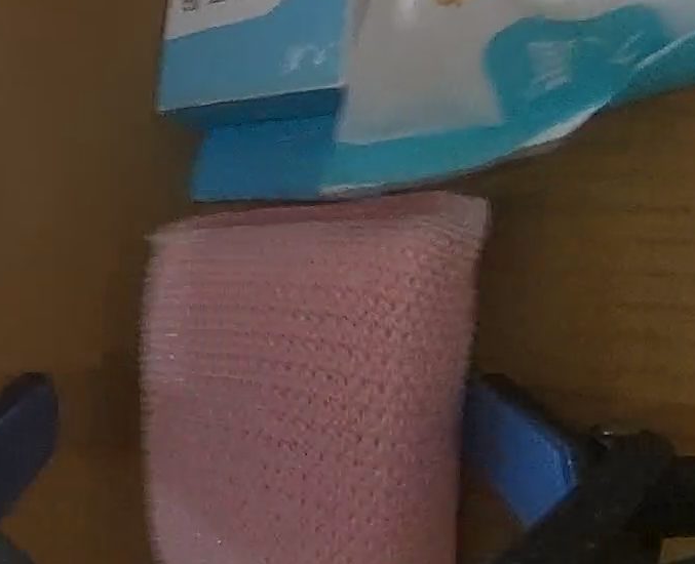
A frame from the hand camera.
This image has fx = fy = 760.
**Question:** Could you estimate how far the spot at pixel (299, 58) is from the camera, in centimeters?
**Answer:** The camera is 17.4 cm from the spot at pixel (299, 58).

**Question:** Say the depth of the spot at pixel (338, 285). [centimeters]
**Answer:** 14.2 cm, roughly.

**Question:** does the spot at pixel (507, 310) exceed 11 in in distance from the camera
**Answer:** no

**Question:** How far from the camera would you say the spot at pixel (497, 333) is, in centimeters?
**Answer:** Looks like 17.7 cm.

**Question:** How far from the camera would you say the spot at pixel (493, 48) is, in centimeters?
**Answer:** 14.0 cm or so.

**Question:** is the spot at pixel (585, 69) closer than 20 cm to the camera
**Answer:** yes

